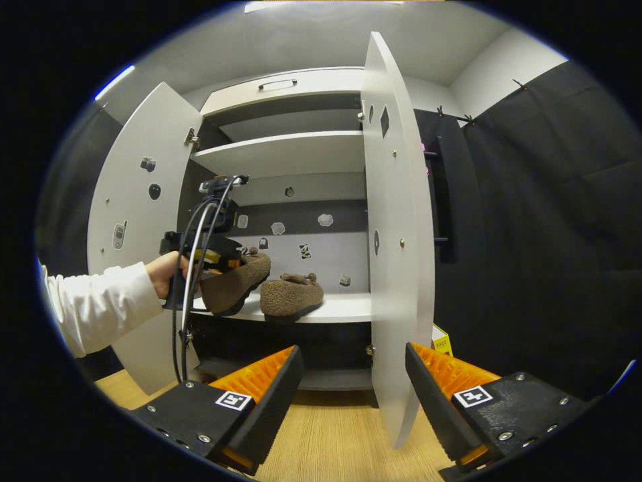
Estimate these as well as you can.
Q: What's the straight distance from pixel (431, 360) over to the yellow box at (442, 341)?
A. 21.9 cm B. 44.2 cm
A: B
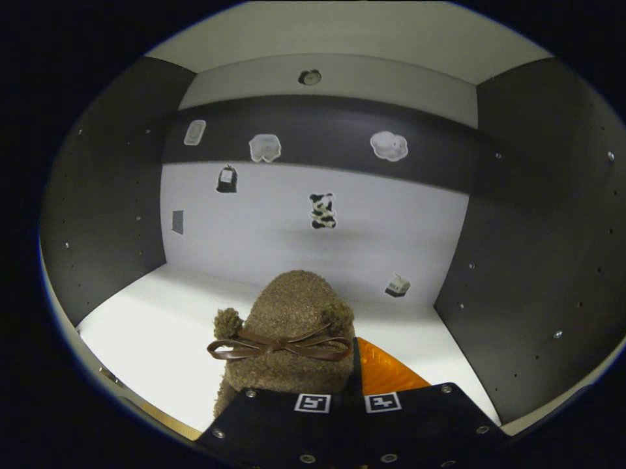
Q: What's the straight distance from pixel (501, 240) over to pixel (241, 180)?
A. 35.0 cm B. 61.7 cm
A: A
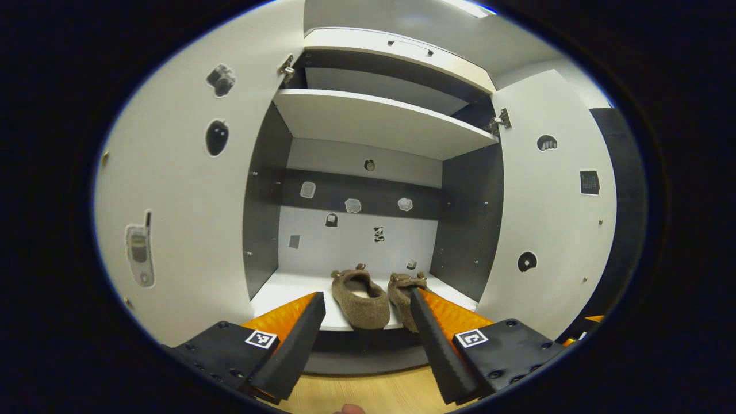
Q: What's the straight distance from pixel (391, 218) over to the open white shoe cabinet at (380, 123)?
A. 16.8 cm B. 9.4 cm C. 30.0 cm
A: C
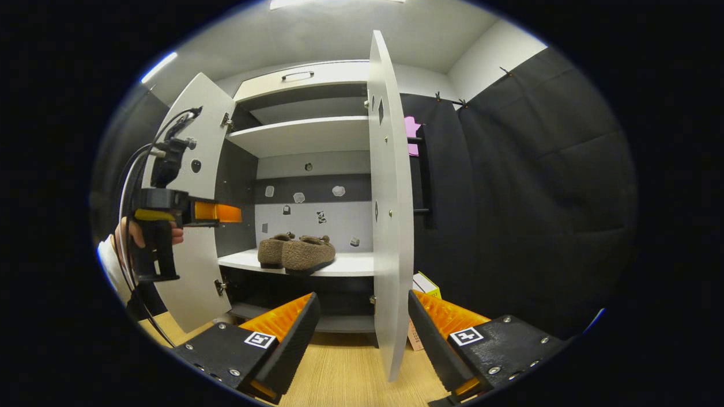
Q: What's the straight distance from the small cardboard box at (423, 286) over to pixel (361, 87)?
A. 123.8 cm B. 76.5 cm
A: B
